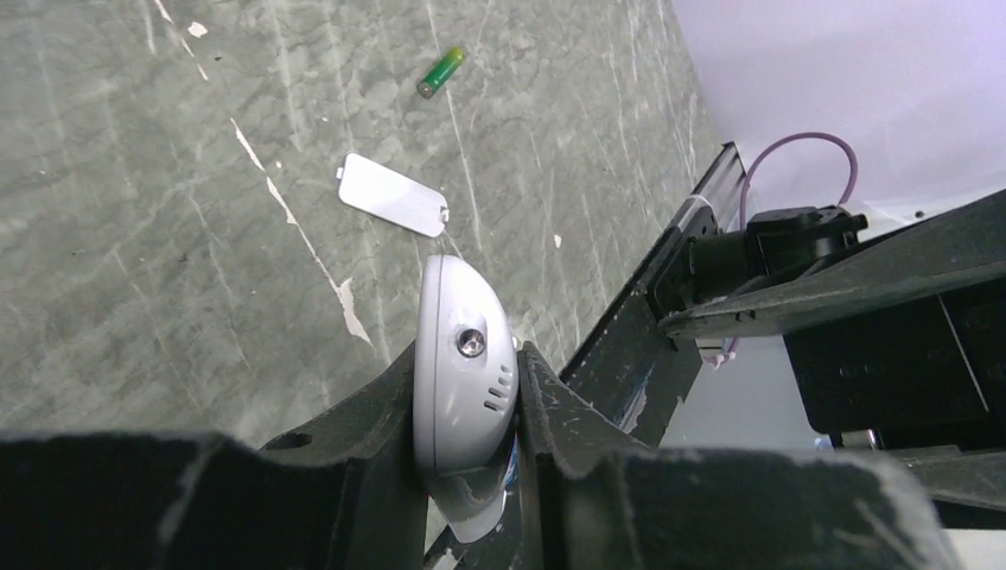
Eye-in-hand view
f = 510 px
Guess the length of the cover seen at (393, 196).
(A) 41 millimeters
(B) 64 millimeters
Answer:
B
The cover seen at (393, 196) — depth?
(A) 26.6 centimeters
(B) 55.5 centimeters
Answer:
A
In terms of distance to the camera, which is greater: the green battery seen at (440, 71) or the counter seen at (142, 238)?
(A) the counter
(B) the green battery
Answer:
B
